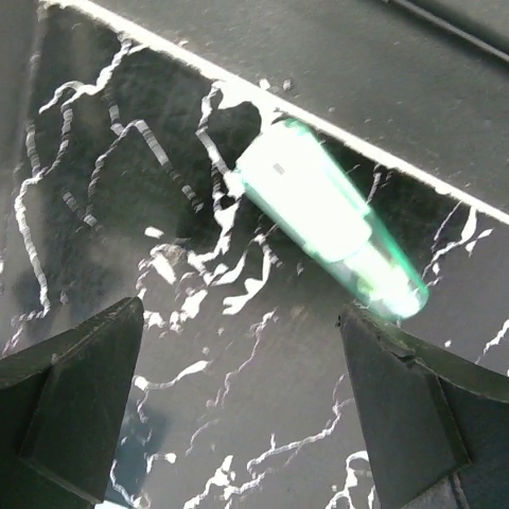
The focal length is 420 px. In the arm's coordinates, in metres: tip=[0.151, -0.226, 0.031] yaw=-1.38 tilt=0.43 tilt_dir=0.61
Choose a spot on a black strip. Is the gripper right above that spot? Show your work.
Black strip: pixel (416, 74)
Spot straight below the gripper: (252, 281)
Gap right in the picture ≈ 0.051 m
Gap up in the picture ≈ 0.079 m
Picture right, in the arm's axes = (cos(yaw), sin(yaw)) = (cos(-1.38), sin(-1.38)) = (0.190, -0.982)
Picture up, in the arm's axes = (-sin(yaw), cos(yaw)) = (0.982, 0.190)
Move = gap right × picture right + gap up × picture up = 0.051 × (0.190, -0.982) + 0.079 × (0.982, 0.190) = (0.087, -0.035) m
New position = tip + move = (0.151, -0.226) + (0.087, -0.035) = (0.238, -0.261) m
Length of the move = √(0.087² + (-0.035)²) = 0.094 m
Lined up (within 0.02 m)? 0.094 ≥ 0.02, so no
